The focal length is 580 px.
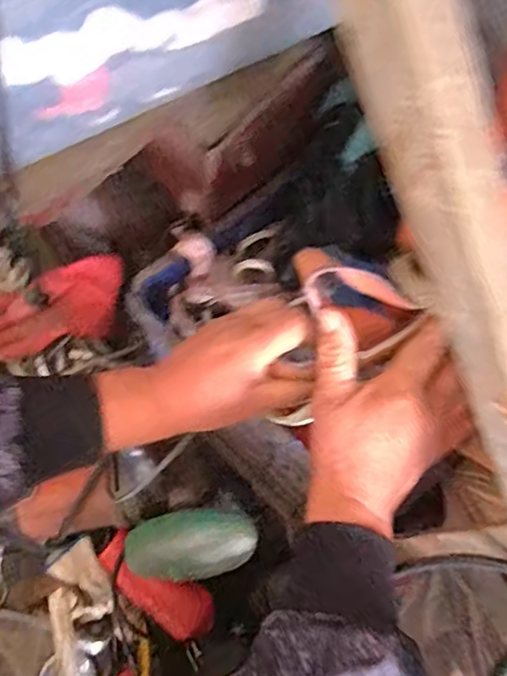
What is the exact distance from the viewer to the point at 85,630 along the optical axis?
0.722 metres

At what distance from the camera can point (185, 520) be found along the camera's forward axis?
589mm

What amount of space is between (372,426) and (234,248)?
1.167ft

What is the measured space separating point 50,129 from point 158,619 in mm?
549

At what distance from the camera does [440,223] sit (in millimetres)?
239

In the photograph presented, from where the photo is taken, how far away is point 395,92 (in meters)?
0.216

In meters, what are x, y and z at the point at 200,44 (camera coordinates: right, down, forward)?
(-0.041, -0.219, 0.456)

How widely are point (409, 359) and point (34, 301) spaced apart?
59.2 centimetres

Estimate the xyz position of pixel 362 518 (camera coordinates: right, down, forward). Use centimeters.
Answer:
(7.2, 12.1, 38.6)

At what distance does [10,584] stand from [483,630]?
0.582 meters

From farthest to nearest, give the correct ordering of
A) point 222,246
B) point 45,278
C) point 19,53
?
point 45,278
point 222,246
point 19,53

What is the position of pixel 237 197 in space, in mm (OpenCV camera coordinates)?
(-18, -152, 656)

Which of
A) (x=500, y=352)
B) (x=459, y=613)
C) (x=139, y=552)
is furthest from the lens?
(x=139, y=552)

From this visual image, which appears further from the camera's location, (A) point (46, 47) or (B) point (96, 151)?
(B) point (96, 151)

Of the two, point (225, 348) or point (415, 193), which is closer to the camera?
point (415, 193)

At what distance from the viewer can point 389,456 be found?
1.308ft

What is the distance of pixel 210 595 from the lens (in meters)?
0.713

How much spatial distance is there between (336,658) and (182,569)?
33.2cm

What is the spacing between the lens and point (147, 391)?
0.435 m

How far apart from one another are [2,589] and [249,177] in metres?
0.607

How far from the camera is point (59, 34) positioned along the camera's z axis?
382 mm

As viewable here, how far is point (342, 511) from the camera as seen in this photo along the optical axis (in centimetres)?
38.9

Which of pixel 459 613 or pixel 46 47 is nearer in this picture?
pixel 46 47
